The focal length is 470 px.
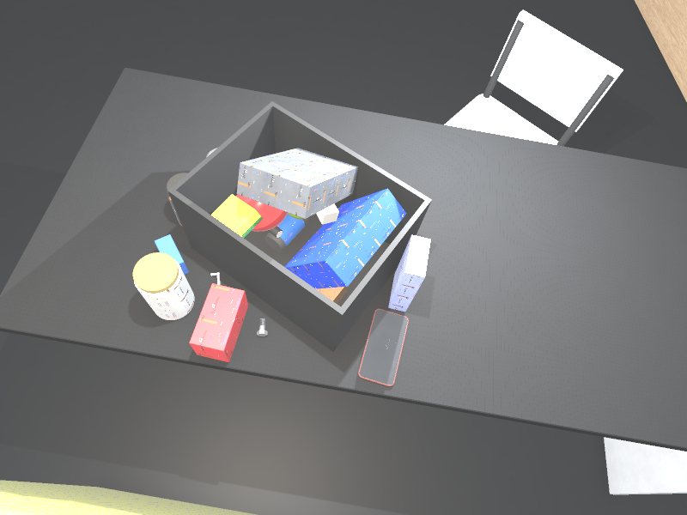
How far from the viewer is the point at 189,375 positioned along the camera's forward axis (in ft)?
6.009

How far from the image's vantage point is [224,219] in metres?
0.927

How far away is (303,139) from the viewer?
3.298 feet

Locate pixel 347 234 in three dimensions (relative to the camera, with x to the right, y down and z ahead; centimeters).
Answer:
(0.7, -4.2, 85.6)

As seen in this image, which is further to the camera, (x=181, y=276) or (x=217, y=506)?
(x=217, y=506)

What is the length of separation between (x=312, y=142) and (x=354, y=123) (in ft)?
1.060

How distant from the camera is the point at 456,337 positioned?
1.014 meters

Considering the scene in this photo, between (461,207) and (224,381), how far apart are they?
118.0cm

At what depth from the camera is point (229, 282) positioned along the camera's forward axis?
3.370 ft

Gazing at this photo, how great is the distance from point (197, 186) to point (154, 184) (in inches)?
10.67

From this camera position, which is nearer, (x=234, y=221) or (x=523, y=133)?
(x=234, y=221)

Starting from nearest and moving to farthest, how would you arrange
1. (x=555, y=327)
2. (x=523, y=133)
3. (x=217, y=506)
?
1. (x=555, y=327)
2. (x=217, y=506)
3. (x=523, y=133)

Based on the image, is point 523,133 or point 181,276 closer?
point 181,276

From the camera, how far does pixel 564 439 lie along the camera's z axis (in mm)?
1845

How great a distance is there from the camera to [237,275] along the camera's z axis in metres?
0.997

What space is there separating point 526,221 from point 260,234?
661 millimetres

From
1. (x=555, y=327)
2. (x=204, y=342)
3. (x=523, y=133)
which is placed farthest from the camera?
(x=523, y=133)

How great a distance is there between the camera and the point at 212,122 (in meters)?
1.233

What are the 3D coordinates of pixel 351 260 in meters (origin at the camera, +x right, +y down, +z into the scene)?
(0.015, 0.006, 0.855)

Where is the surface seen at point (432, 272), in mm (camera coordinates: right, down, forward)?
(206, 35, 1084)

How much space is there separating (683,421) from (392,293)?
660mm

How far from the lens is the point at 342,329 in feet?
2.902

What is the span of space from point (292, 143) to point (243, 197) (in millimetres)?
166
